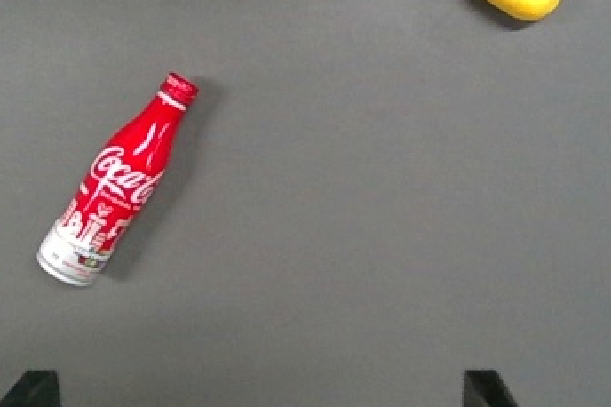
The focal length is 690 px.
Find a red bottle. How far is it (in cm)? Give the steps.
Pixel: (130, 166)
Edge pixels: (56, 278), (186, 80)
Size in the image = sqrt((186 - 56)**2 + (278 - 80)**2) = 237 px
True size ~ 19.3 cm
Distance from the camera = focal length * true size / size in the image = 690 * 19.3 / 237 = 56.2 cm
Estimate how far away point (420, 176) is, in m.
0.588
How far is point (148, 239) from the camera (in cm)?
59.2
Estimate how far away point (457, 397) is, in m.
0.602
